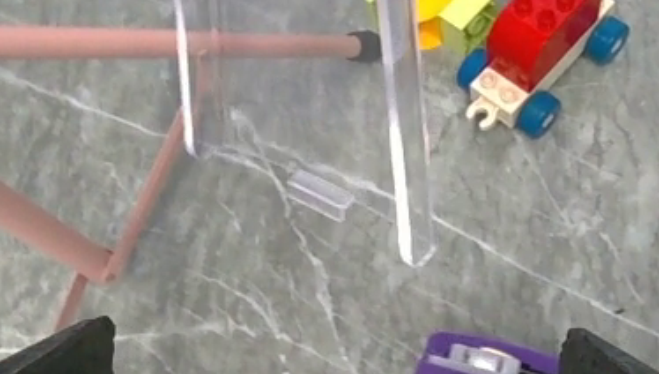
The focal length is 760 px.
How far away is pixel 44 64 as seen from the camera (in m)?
0.571

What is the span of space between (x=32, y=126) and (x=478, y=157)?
0.313m

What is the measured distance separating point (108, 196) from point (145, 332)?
0.100m

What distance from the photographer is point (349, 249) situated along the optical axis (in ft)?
1.505

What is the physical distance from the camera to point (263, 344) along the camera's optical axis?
44.7 centimetres

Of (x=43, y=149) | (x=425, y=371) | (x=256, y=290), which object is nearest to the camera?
(x=425, y=371)

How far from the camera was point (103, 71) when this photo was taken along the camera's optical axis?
21.86 inches

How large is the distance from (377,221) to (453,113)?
3.32 inches

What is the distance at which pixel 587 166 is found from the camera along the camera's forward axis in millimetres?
446

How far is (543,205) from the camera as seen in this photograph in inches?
17.44

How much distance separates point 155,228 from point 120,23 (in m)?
0.167

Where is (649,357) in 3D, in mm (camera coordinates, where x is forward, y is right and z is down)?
(395, 172, 91)

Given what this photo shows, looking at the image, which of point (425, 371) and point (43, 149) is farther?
point (43, 149)

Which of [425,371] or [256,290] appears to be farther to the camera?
[256,290]

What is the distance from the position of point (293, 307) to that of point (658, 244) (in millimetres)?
213

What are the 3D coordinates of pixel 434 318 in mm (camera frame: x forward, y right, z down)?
(430, 61, 76)

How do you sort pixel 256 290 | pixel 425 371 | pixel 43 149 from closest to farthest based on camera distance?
pixel 425 371
pixel 256 290
pixel 43 149

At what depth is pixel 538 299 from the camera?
1.382ft

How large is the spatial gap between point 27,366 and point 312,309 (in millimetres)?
339

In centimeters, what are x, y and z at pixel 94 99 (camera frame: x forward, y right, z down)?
(54.8, -16.4, -6.0)

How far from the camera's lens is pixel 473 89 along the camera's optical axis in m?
0.453

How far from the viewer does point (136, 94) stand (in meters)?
0.541
